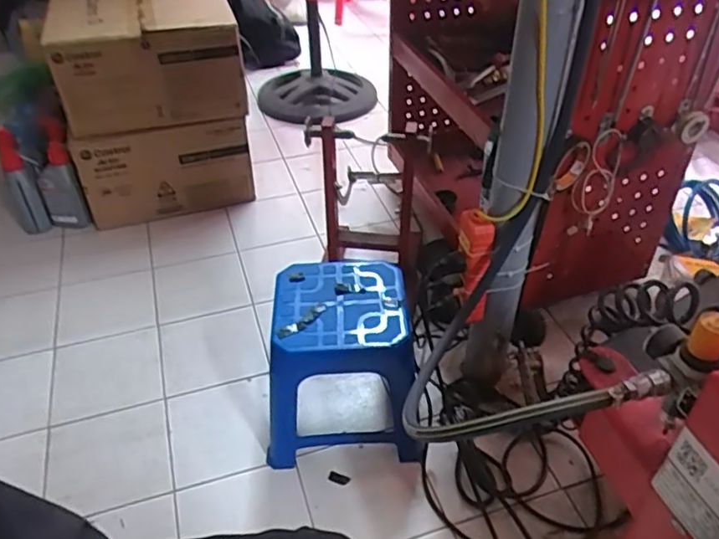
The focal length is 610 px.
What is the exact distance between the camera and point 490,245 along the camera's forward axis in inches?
37.03

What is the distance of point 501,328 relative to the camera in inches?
41.64

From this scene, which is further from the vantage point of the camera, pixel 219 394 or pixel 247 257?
pixel 247 257

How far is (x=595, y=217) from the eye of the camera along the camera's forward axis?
3.755 ft

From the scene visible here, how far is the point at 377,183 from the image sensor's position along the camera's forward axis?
1617 millimetres

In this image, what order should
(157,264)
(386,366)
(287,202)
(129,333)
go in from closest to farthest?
1. (386,366)
2. (129,333)
3. (157,264)
4. (287,202)

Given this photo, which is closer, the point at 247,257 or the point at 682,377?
the point at 682,377

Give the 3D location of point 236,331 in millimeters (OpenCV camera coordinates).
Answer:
(-262, 133, 1314)

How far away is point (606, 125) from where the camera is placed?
100.8 centimetres

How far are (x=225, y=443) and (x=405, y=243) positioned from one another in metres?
0.582

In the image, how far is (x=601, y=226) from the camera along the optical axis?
1.173 m

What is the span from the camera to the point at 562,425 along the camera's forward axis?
3.579 ft

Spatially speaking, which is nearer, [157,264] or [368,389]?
[368,389]

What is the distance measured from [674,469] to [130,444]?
0.885 m

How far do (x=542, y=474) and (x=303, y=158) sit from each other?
121.2 centimetres

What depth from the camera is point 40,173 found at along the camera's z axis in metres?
1.603

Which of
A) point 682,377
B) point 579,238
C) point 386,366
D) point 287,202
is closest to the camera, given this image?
point 682,377

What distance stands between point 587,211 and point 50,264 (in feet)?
4.206

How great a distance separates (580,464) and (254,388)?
0.612 m

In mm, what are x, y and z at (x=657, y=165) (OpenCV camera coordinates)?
(556, -194, 1125)

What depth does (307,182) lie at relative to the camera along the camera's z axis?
183.0 cm

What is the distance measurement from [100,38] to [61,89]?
0.187 metres

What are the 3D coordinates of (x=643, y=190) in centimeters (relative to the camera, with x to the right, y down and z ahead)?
(54.3, -15.1, 115.5)
